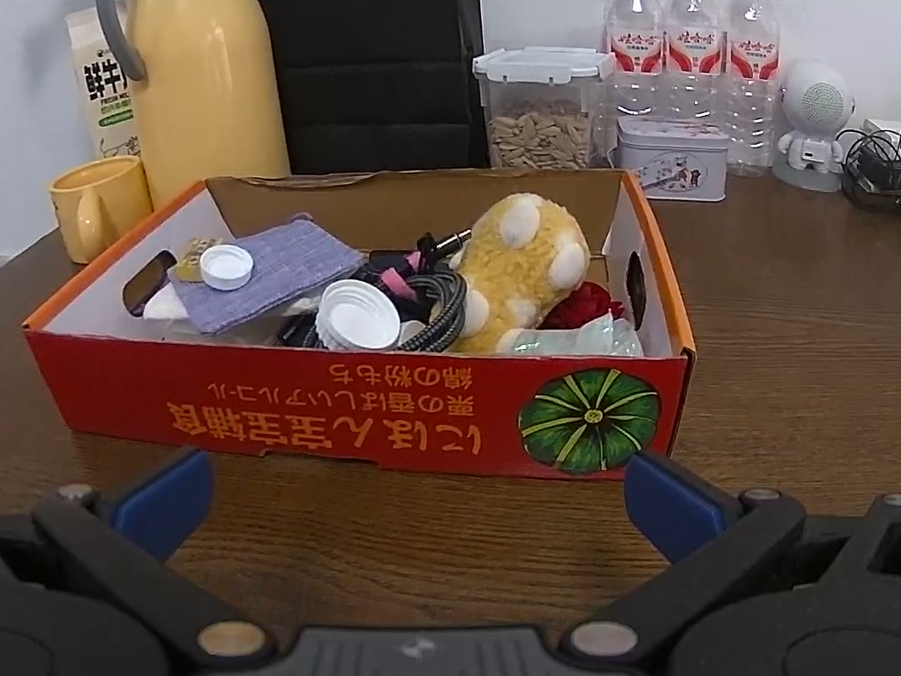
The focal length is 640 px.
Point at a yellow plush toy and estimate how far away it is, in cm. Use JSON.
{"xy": [526, 255], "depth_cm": 30.8}
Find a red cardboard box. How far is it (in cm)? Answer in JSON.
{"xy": [123, 375], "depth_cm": 28.7}
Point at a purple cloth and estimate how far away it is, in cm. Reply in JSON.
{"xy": [299, 255], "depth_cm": 35.6}
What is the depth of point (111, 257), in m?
0.366
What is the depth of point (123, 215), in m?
0.532
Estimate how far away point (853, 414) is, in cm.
28.3
